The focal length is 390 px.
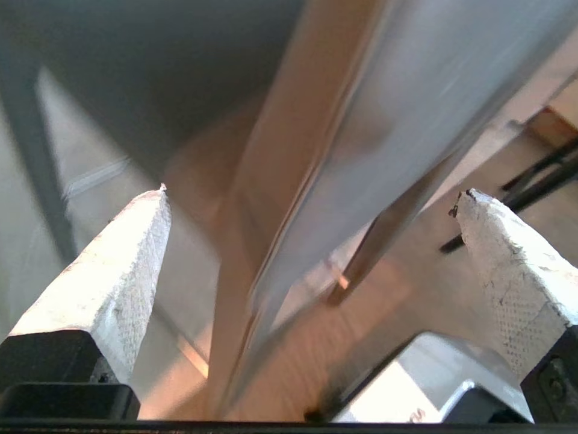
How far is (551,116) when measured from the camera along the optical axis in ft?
4.67

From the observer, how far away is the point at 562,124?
55.57 inches

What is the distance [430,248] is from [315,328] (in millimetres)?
433

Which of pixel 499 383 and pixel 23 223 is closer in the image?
pixel 499 383

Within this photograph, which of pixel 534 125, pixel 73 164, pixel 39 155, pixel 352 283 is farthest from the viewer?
pixel 534 125

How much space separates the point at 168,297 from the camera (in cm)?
78.8

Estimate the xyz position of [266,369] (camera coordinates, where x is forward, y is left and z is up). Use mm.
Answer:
(760, 45, -299)

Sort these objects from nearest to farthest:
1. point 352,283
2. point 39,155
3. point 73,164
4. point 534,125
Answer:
point 39,155 → point 352,283 → point 73,164 → point 534,125

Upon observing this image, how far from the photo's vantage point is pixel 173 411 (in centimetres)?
67.4

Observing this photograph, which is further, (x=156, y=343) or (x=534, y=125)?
(x=534, y=125)

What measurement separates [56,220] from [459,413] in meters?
0.68

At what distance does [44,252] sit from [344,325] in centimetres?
64.2

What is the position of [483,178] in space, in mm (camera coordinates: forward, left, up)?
(1335, -656, 129)

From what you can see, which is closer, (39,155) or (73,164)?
(39,155)

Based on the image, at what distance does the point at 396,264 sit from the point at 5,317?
852mm

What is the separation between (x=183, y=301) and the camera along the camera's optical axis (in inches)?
31.23

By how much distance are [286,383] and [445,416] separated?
12.10 inches

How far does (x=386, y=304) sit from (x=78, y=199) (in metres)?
0.75

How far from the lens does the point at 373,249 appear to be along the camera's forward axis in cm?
62.6

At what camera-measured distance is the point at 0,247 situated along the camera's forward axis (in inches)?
29.54

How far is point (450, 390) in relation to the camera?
1.888ft

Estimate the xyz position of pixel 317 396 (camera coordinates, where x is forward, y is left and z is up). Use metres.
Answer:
(0.760, -0.055, -0.352)

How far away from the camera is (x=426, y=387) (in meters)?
0.57
